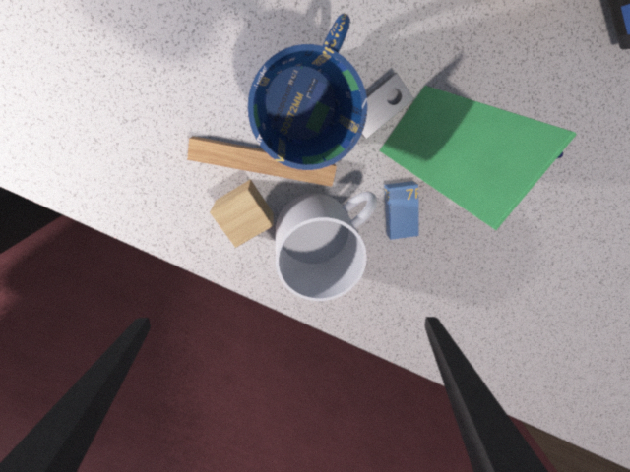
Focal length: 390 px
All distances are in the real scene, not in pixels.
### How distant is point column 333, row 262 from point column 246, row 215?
4.9 inches

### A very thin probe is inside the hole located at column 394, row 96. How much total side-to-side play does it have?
0.7 inches

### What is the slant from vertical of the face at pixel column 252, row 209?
89 deg

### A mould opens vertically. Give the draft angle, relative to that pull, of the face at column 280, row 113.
90 deg

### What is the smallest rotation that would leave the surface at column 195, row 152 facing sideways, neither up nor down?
90 deg

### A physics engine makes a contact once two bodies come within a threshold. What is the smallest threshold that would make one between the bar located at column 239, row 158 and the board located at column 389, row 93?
1.7 inches

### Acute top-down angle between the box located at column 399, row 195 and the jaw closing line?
84 deg

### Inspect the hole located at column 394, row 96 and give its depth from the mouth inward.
0.5 inches

